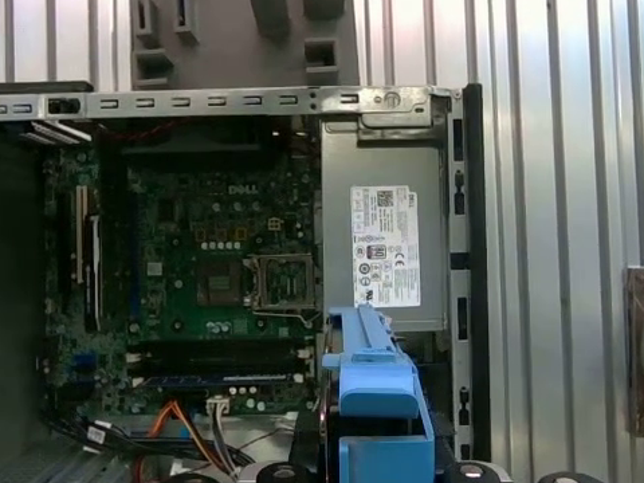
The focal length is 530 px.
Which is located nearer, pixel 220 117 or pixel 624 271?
pixel 220 117

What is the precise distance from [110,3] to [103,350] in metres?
0.326

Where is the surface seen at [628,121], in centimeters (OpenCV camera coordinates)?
(29.7, -11.6, 50.3)

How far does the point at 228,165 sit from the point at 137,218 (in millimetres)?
114

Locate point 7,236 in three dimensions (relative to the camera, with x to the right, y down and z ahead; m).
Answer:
(-0.248, -0.004, 0.423)

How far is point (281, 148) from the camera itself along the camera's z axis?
39.6cm

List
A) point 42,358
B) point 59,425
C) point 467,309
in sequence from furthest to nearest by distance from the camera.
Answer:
1. point 42,358
2. point 59,425
3. point 467,309

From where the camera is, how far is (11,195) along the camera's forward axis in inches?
16.96

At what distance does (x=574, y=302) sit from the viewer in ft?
1.648

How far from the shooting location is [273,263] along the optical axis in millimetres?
477

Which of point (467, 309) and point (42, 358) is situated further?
point (42, 358)

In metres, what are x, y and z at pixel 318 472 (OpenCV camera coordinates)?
(-0.001, 0.053, 0.121)

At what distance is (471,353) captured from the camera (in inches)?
12.99

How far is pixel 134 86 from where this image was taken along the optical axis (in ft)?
1.502

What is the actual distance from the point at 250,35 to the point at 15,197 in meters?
0.249

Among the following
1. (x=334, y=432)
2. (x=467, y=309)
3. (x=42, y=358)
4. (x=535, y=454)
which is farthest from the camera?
(x=535, y=454)

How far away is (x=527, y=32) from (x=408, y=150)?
0.259 metres

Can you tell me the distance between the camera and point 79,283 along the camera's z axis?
0.471 m

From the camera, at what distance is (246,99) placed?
327mm

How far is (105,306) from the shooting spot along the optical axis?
16.46 inches

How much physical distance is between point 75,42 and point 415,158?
1.186 ft

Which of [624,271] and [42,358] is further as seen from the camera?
[624,271]

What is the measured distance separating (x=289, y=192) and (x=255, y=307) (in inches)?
4.22
